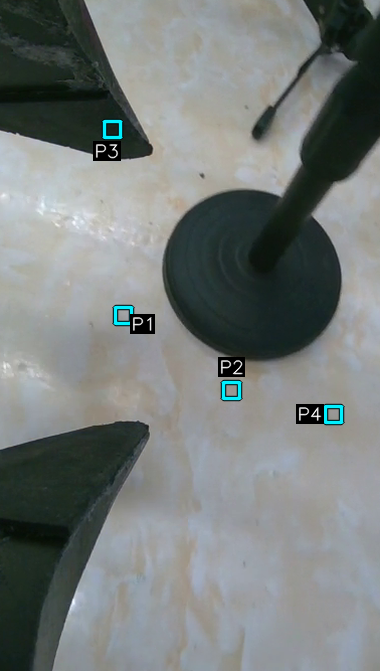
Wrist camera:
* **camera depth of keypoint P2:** 245 mm.
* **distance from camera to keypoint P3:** 118 mm.
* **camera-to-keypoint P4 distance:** 249 mm.
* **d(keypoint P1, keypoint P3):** 138 mm.
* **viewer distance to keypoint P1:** 248 mm.
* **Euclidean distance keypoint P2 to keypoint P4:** 60 mm.
